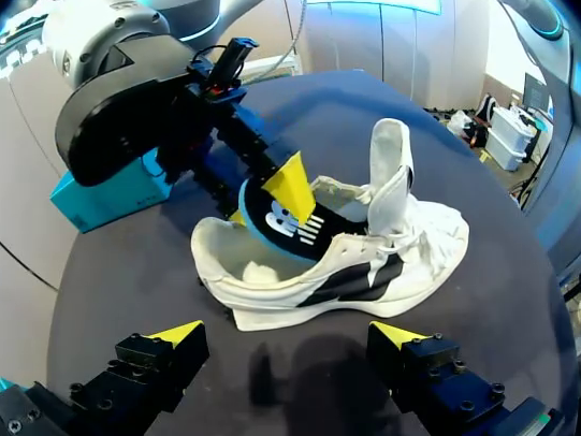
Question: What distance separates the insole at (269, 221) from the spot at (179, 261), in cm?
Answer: 21.3

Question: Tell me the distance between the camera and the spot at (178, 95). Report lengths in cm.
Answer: 10.7

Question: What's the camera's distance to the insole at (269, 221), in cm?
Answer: 14.5

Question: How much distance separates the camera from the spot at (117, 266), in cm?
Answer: 30.4

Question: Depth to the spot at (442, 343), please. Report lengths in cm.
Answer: 6.0

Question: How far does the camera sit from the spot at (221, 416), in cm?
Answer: 15.6

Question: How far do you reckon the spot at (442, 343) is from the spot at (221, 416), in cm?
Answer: 22.1

